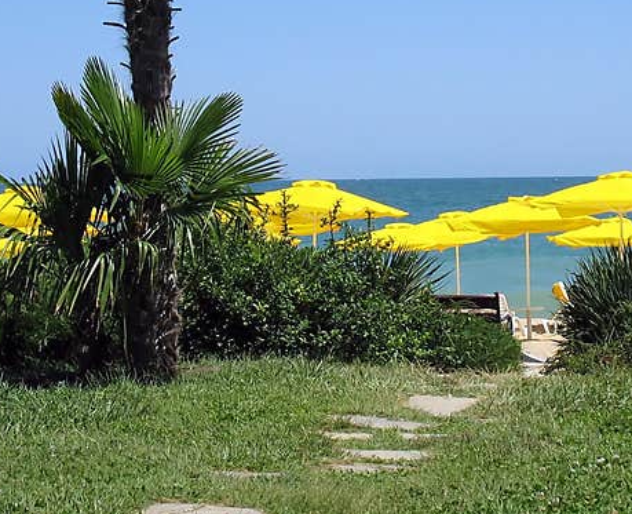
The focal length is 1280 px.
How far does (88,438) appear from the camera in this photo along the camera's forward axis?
812 cm

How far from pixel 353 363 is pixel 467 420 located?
296cm

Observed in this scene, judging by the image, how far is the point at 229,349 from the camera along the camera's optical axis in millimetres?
12273

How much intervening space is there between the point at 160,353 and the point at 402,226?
36.7ft

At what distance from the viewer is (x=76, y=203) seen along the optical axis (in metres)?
10.4

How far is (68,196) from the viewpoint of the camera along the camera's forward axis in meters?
10.4

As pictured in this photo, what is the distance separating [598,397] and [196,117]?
3.99 m

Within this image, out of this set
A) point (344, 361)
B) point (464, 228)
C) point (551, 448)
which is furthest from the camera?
point (464, 228)

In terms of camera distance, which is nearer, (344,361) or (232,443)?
(232,443)

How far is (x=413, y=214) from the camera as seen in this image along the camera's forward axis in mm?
73617

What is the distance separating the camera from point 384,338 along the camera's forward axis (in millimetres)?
12208

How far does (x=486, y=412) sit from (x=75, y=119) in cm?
399

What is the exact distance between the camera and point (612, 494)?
20.3 feet

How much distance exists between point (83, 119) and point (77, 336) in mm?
2022

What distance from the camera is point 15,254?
10.5m

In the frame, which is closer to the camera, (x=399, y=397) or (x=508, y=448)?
(x=508, y=448)

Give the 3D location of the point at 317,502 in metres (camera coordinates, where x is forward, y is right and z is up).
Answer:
(6.34, 0.01, -1.20)

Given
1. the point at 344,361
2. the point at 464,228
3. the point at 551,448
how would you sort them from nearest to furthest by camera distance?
the point at 551,448 < the point at 344,361 < the point at 464,228

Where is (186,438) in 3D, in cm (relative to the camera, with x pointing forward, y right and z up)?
(827, -82, -116)

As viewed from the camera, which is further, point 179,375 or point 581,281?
point 581,281

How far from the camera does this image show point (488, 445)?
25.6ft

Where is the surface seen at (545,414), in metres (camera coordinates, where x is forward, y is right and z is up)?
(8.87, 1.61, -1.10)

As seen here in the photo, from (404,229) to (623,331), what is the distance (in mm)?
8838
